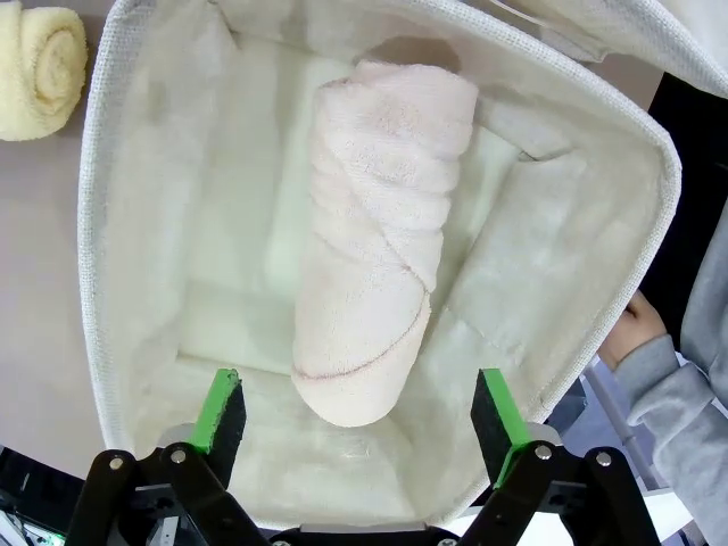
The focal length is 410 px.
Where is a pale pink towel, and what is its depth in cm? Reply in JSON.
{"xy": [375, 226], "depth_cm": 18.2}
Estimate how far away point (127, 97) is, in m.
0.113
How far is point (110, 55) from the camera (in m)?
0.094
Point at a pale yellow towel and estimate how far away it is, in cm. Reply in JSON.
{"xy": [41, 69], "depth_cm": 13.8}
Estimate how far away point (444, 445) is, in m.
0.280
